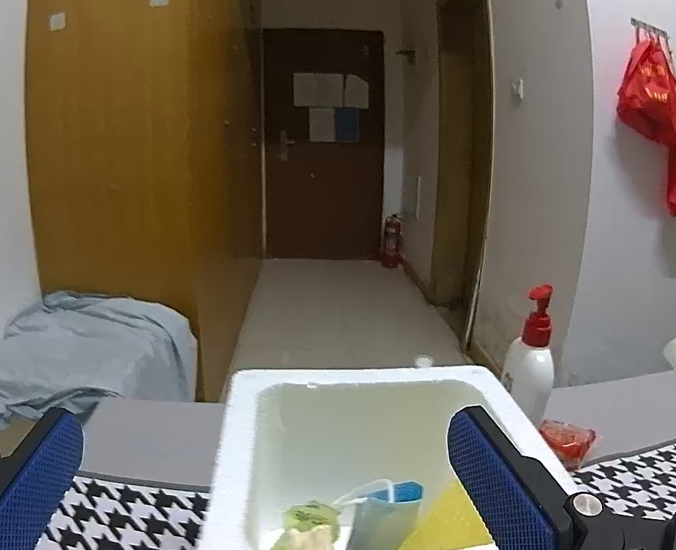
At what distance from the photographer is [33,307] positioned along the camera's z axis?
4.098ft

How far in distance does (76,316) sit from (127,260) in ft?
0.825

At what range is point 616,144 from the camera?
4.022ft

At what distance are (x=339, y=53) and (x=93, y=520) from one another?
12.624ft

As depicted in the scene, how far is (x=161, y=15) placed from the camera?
3.623ft

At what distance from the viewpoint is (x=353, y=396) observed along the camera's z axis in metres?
0.284

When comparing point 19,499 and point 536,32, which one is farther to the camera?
point 536,32

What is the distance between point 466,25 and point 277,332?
2.210 meters

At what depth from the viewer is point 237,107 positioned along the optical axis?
87.75 inches

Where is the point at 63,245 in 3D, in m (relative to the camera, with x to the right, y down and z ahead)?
(-0.917, -0.104, 1.286)

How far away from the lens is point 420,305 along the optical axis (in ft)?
9.917

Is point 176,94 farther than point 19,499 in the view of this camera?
Yes

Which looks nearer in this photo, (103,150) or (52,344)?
(52,344)

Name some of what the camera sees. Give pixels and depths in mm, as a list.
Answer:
- green soft packet (304, 522): 224 mm
- cloth-covered stool (80, 355): 1037 mm
- blue face mask (386, 509): 243 mm
- yellow sponge (451, 521): 251 mm

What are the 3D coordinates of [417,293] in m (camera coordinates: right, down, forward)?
(0.598, 0.132, 3.270)

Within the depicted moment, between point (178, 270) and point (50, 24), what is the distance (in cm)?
96.2

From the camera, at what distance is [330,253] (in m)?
3.997

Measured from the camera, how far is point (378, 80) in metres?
3.596
